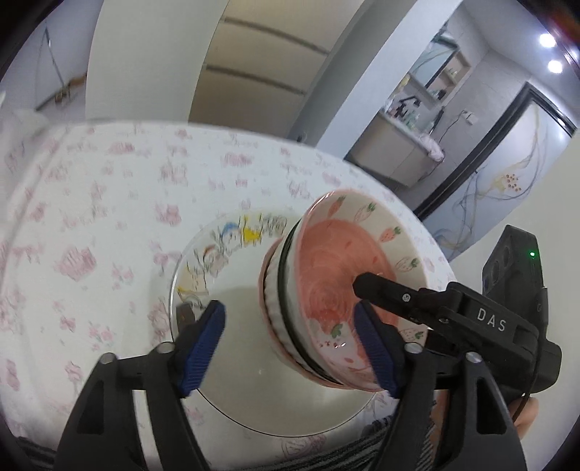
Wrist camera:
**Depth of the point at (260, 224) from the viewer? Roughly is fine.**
roughly 216mm

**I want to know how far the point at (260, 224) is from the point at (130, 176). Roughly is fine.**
roughly 192mm

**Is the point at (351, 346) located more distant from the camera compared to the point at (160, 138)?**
no

